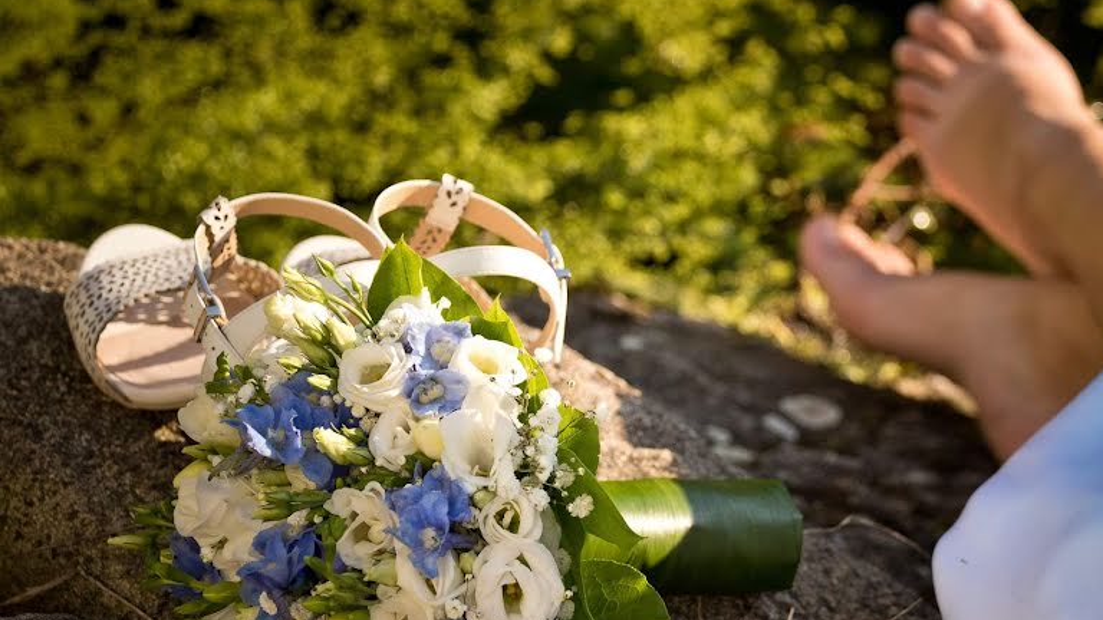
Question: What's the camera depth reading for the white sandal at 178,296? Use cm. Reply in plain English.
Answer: Roughly 95.9 cm.

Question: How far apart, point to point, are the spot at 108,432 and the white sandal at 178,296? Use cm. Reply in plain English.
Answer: Looks like 8.5 cm.

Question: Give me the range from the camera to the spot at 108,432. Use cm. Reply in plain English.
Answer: Approximately 91.6 cm.

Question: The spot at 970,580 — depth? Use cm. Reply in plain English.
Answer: 88.1 cm.

